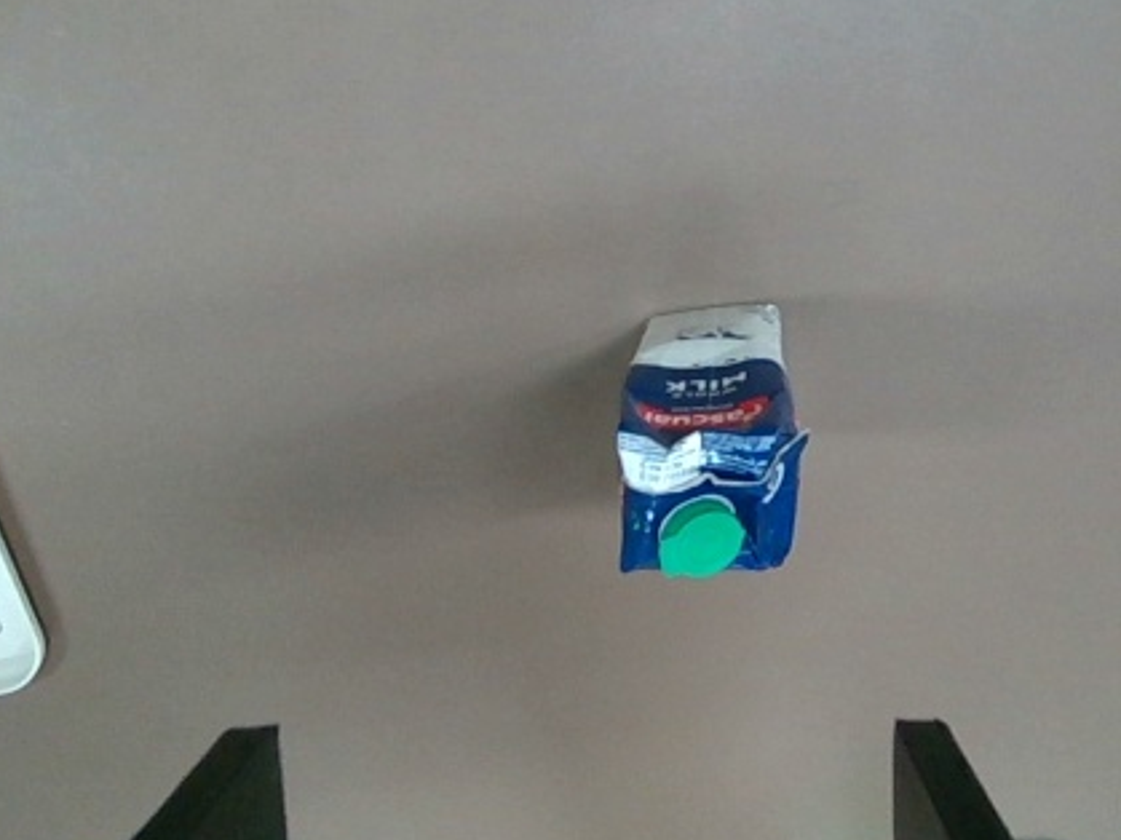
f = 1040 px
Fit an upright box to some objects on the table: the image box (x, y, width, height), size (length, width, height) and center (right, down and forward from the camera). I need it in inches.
- blue milk carton: [618, 305, 190, 273], [2.9, 2.8, 7.8], [2.7, -0.1, 19.1] in

